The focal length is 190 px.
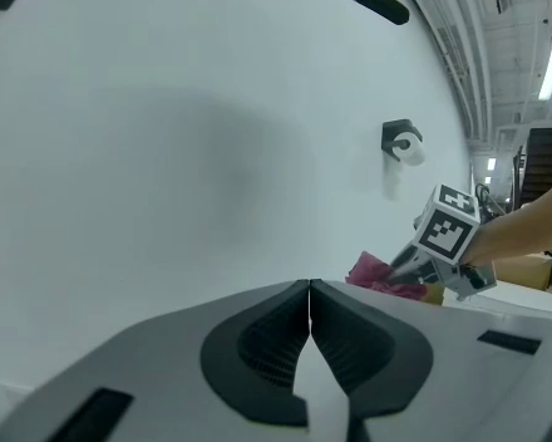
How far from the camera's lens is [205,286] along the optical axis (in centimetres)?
31.5

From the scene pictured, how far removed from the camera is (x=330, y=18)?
34.0cm

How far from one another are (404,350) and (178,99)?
13.64 inches

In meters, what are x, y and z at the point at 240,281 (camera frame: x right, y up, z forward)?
(-0.065, -0.111, 0.348)

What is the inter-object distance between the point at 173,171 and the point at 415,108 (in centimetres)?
110.0

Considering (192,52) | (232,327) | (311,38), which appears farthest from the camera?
(311,38)

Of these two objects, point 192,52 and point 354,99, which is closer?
point 192,52

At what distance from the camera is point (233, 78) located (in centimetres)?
27.1

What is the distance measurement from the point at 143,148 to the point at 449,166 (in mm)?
2150

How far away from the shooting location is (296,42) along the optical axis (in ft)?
1.02

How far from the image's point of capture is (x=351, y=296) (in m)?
0.09

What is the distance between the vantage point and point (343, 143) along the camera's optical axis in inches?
17.20

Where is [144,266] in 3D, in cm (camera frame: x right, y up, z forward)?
(-19.2, -7.2, 26.1)

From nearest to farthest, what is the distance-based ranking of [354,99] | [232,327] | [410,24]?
[232,327]
[354,99]
[410,24]

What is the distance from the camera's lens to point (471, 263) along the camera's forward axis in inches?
6.96

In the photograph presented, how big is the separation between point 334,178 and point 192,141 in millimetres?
322

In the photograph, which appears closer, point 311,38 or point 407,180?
point 311,38

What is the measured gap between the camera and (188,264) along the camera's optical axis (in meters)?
0.29

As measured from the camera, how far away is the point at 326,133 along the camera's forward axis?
40.3cm

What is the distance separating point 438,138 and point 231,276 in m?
1.58

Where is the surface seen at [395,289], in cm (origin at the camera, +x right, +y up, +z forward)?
(18.7, -11.8, 26.7)

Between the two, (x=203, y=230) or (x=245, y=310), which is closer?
(x=245, y=310)

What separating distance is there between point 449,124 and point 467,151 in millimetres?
2376
